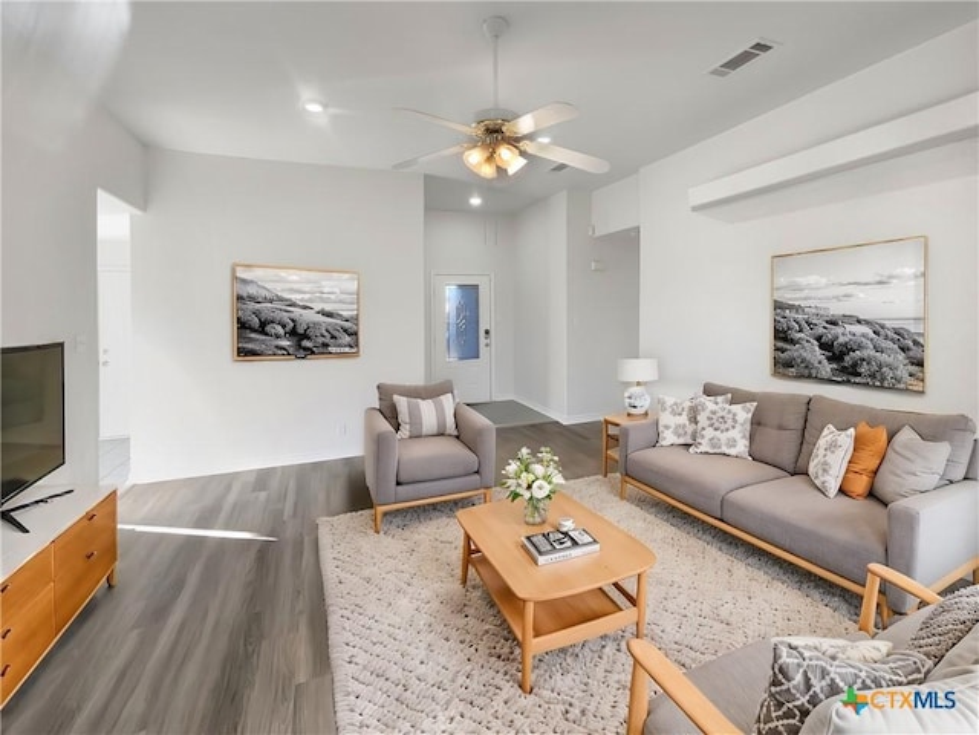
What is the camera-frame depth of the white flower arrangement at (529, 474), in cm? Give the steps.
Edges: (501, 480), (565, 480)
Physical span parallel to the image plane ≈ 31.1 cm
Apparent span = 565 - 501 = 64 px
Focal length ≈ 470 px
Distance from the camera = focal length · physical span / apparent span = 470 · 31.1 / 64 = 228.4 cm
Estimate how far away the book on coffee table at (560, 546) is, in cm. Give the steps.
Edges: (527, 552), (596, 539)
Physical span parallel to the image plane ≈ 30.9 cm
Apparent span = √((596 - 527)² + (552 - 539)²) = 70 px
Distance from the camera = focal length · physical span / apparent span = 470 · 30.9 / 70 = 207.5 cm
